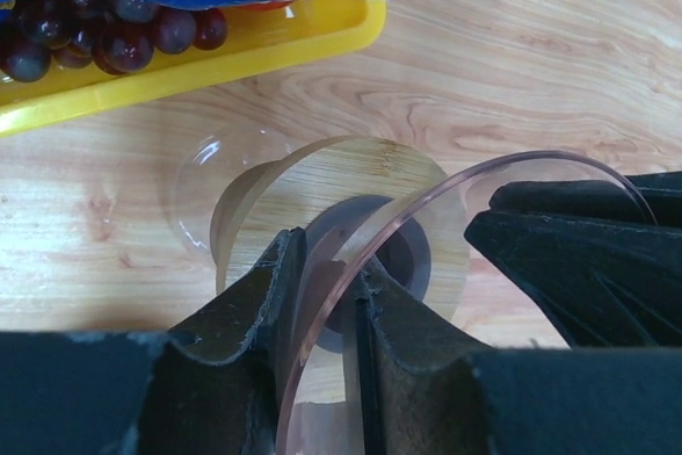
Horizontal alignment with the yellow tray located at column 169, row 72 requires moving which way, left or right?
left
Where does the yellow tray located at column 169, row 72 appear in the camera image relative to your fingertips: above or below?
above
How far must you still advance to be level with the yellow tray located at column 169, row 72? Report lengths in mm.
92
